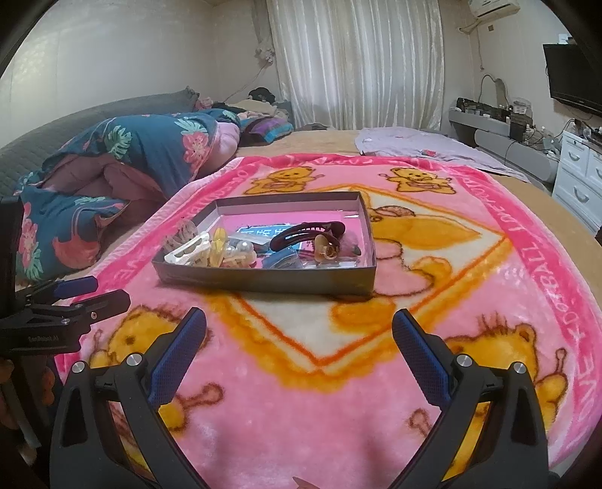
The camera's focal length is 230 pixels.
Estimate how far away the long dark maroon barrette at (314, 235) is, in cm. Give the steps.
Real size ≈ 9.8 cm
Edge pixels: (273, 238), (344, 234)
Size in pixels = sqrt((344 - 273)^2 + (238 - 234)^2) = 71 px
Depth = focal length * real size / size in pixels = 230 * 9.8 / 71 = 31.7 cm
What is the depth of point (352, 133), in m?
1.403
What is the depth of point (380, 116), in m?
2.301
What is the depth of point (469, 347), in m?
0.163
